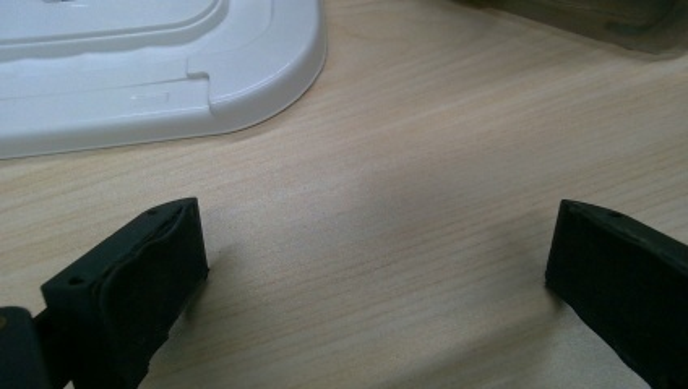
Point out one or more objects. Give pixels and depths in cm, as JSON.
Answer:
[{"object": "white lid", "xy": [268, 67], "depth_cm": 11.7}]

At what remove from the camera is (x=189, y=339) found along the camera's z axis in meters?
0.093

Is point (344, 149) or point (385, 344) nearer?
point (385, 344)

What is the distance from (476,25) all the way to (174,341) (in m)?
0.154

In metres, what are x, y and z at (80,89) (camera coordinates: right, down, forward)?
(-0.088, -0.035, 0.117)

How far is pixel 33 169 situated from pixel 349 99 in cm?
10.8

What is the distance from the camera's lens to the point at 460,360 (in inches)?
3.56

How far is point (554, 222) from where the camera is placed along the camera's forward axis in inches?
4.19

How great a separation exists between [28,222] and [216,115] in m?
0.065

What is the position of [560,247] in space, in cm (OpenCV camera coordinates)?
(4.9, 1.2, 7.9)

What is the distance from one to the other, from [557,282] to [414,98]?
74 mm

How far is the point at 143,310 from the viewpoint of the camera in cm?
6.4

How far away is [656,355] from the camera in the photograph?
0.199 ft

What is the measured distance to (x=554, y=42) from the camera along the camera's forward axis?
13.7 cm

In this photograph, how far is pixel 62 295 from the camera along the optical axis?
0.177ft

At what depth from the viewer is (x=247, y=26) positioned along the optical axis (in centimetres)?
12.9

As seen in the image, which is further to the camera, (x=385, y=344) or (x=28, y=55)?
(x=28, y=55)
